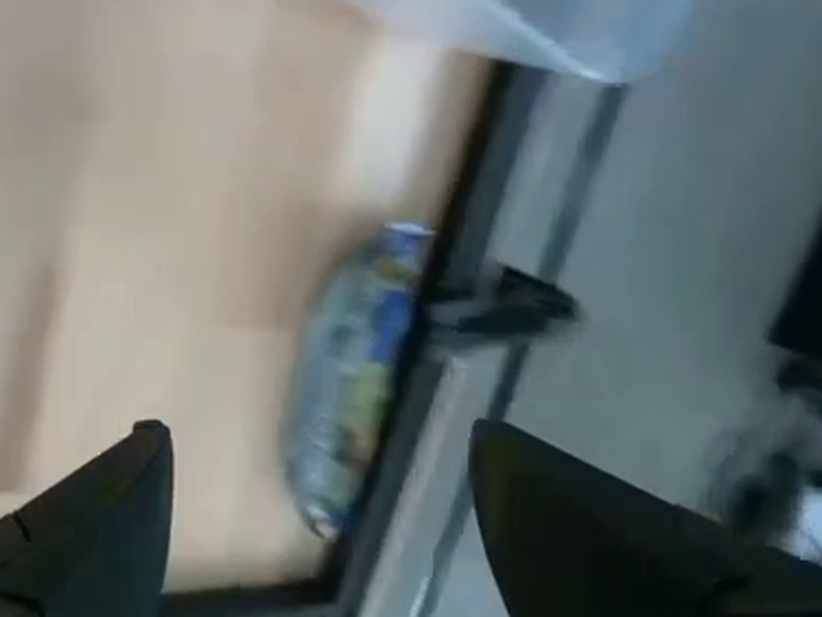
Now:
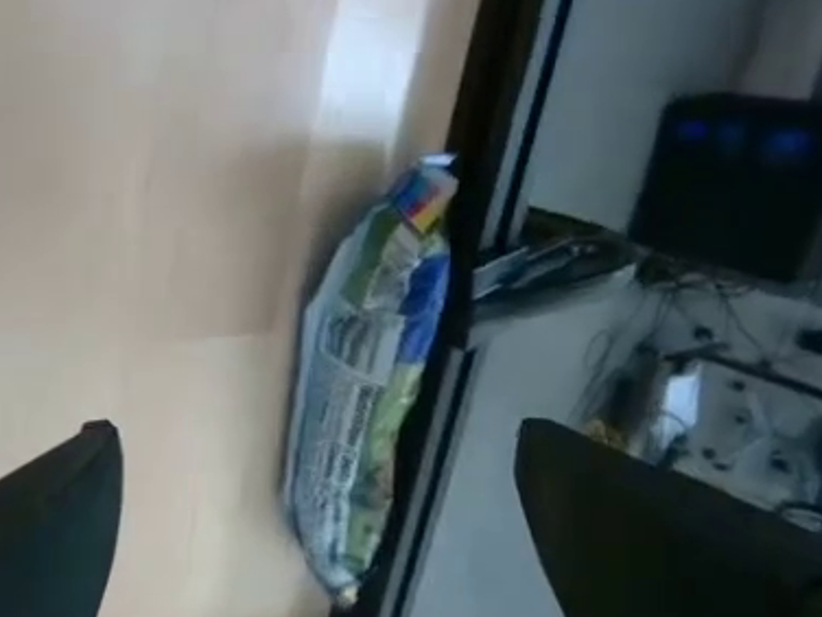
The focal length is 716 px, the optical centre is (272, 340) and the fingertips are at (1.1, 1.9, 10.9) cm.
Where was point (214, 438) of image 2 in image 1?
[237, 399]
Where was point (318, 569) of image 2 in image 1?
[302, 507]
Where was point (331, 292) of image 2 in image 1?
[333, 310]
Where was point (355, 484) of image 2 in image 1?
[333, 446]
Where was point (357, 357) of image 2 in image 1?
[341, 355]
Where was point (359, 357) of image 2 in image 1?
[342, 355]
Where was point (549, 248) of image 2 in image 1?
[512, 299]
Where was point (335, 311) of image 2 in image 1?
[331, 322]
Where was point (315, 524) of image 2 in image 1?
[303, 471]
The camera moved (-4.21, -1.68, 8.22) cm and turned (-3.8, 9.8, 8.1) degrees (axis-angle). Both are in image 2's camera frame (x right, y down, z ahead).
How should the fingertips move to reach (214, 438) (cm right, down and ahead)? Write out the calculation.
Match in image 1: (237, 399)
Lens distortion: small
Without the rotation = (237, 399) rotated by (3.8, -9.8, -8.1) degrees = (118, 365)
Parallax in x = 118 − 214 = -96 px
Pixels from centre = 118 − 272 = -154 px
Depth = (focal length × move right − pixels from centre × move ahead) ÷ parallax = (716 × (-4.21) − (-154) × 8.22) ÷ (-96) = (-3014.36 − (-1265.88)) ÷ (-96) = -1748.48 ÷ (-96) = 18.2 cm
Right of the camera = (x − centre x) × depth ÷ focal length = (214 − 272) × 18.2 ÷ 716 = -1.5 cm
Down from the camera = (y − centre y) × depth ÷ focal length = (438 − 340) × 18.2 ÷ 716 = 2.5 cm
Offset = (right, down, depth) − fingertips = (-1.5, 2.5, 18.2) − (1.1, 1.9, 10.9) = (-2.6, 0.6, 7.3) cm
Is that point where the fingertips would close? no
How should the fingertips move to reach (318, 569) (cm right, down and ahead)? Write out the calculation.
Match in image 1: (302, 507)
Lens distortion: small
Without the rotation = (302, 507) rotated by (3.8, -9.8, -8.1) degrees = (200, 461)
Parallax in x = 200 − 318 = -118 px
Pixels from centre = 200 − 272 = -72 px
Depth = (focal length × move right − pixels from centre × move ahead) ÷ parallax = (716 × (-4.21) − (-72) × 8.22) ÷ (-118) = (-3014.36 − (-591.84)) ÷ (-118) = -2422.52 ÷ (-118) = 20.5 cm
Right of the camera = (x − centre x) × depth ÷ focal length = (318 − 272) × 20.5 ÷ 716 = 1.3 cm
Down from the camera = (y − centre y) × depth ÷ focal length = (569 − 340) × 20.5 ÷ 716 = 6.6 cm
Offset = (right, down, depth) − fingertips = (1.3, 6.6, 20.5) − (1.1, 1.9, 10.9) = (0.2, 4.7, 9.6) cm
Is that point where the fingertips would close? no
